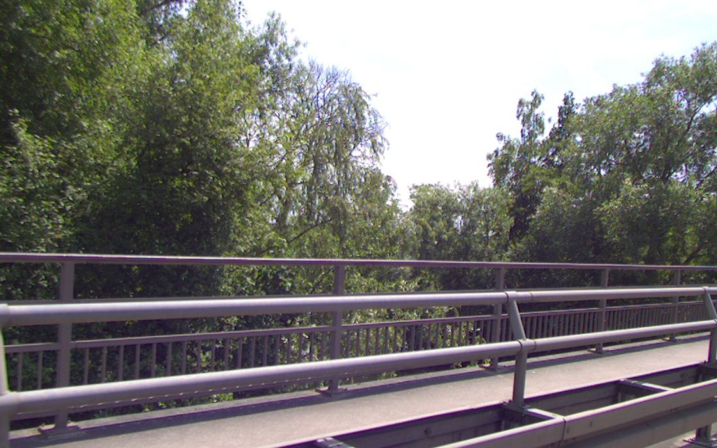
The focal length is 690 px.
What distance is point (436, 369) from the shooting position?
7.52 meters

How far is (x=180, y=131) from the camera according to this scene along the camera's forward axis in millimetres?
9305

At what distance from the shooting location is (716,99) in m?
38.1

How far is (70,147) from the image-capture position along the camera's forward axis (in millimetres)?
10014

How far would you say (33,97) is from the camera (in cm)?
1025

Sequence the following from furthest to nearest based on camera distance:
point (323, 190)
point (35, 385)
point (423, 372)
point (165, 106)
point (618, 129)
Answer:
1. point (618, 129)
2. point (323, 190)
3. point (165, 106)
4. point (35, 385)
5. point (423, 372)

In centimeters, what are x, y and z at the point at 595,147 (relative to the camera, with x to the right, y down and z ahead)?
(1232, -380, 3670)

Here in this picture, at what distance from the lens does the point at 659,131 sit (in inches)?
1510

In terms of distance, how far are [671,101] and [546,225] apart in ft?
28.4

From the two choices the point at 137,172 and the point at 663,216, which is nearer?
the point at 137,172

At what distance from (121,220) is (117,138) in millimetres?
1190

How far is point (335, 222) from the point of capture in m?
14.5

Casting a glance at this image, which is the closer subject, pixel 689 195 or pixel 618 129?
pixel 689 195

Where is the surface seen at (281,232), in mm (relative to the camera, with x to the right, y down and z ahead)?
(-1688, 188, 14936)

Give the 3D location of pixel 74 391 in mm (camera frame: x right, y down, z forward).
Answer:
(-3892, 2201, 9217)

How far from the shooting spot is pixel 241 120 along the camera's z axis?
432 inches

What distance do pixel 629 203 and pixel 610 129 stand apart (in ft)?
20.1

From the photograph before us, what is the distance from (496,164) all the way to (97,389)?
43744 mm

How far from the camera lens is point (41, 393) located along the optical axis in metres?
8.96

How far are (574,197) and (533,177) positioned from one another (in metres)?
4.55

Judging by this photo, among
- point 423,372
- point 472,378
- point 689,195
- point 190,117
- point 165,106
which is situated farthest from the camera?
point 472,378

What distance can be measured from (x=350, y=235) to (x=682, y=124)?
3217 centimetres

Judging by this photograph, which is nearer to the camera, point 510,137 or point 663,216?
point 663,216
